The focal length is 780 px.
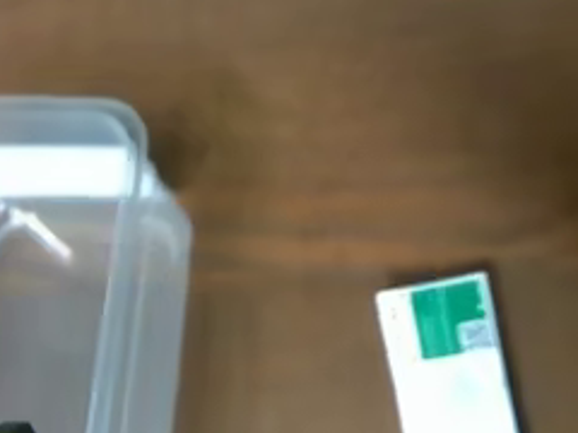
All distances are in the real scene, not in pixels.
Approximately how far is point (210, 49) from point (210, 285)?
13.6 centimetres

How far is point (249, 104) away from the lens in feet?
1.429

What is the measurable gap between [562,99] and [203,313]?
8.55 inches

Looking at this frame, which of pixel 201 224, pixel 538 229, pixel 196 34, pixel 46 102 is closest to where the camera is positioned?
pixel 46 102

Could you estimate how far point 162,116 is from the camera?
0.443 metres

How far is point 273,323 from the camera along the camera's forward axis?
1.291 feet

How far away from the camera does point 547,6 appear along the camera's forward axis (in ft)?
1.381

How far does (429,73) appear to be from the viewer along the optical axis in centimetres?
42.1

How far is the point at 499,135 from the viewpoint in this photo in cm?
40.2

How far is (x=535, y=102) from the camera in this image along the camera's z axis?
1.325 ft

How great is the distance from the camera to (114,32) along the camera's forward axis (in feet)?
1.531

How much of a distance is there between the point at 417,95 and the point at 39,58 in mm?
215

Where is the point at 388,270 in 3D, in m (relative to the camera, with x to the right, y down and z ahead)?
(0.051, 0.027, 0.390)

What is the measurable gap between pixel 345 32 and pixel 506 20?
0.091 meters

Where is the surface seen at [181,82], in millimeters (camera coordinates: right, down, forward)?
(-57, -74, 448)

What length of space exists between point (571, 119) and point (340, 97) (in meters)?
0.125

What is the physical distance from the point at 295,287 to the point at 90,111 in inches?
5.02

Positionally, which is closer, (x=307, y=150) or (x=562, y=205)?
(x=562, y=205)

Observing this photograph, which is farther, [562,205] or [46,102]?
[562,205]

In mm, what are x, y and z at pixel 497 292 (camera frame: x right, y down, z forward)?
(103, 38, 376)

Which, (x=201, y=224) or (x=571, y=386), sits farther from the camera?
(x=201, y=224)

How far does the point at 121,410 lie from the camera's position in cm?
33.2

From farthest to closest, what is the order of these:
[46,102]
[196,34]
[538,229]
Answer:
1. [196,34]
2. [538,229]
3. [46,102]
